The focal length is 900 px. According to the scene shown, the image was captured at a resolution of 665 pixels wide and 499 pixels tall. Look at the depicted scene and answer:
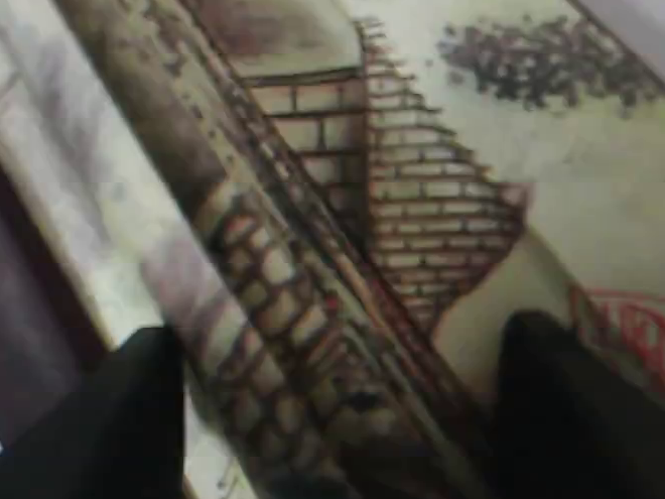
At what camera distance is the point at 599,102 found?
0.108m

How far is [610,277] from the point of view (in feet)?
0.376

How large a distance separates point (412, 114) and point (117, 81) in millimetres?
39

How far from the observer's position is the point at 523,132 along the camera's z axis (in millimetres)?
112

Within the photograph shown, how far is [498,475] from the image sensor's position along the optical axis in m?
0.124

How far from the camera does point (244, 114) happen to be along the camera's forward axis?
12.0cm

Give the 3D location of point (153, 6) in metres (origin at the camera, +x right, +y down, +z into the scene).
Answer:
(-0.024, -0.032, 0.119)

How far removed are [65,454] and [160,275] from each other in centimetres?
4.0

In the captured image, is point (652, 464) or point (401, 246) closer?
point (652, 464)

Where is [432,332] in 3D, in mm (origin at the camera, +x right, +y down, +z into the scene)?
(14, 11, 124)

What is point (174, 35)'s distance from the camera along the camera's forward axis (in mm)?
119

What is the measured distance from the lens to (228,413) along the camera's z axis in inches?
4.80

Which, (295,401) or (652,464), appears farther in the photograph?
(295,401)

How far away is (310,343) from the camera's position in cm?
11.7

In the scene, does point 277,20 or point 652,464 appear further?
point 277,20

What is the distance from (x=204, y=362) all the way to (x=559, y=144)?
54mm

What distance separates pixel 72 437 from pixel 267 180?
1.74 inches

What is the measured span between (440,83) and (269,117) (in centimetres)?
2.5

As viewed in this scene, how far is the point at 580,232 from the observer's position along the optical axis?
11.4 cm

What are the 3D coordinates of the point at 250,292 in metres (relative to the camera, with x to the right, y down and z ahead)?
(-0.011, 0.005, 0.117)

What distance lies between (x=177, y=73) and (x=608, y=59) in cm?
5.5
